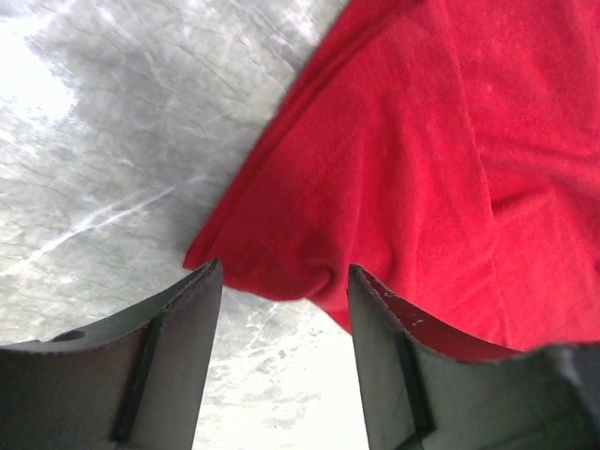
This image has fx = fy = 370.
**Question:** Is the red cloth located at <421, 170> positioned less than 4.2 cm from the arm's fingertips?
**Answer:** No

